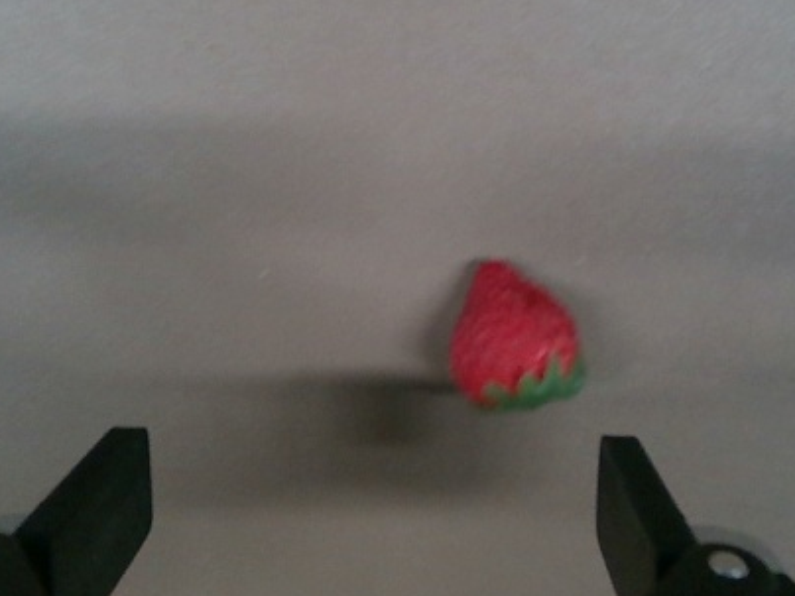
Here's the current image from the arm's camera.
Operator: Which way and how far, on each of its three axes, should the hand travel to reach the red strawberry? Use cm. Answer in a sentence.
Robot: In the tool frame, the red strawberry is offset from the fingertips by 3.2 cm right, 2.6 cm up and 1.5 cm forward.
